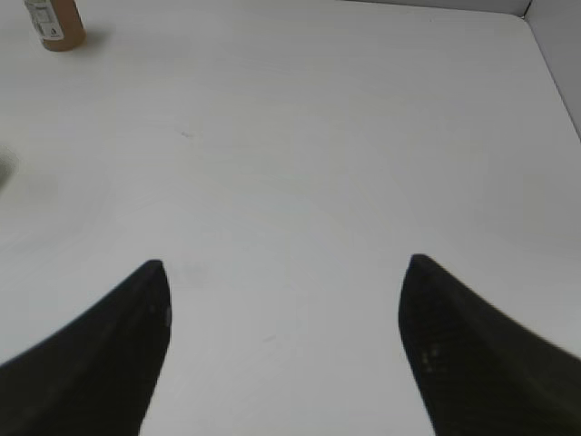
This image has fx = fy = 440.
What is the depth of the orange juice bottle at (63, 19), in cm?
48.8
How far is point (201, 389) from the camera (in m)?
0.30
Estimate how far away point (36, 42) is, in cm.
53.3
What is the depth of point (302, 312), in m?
0.34
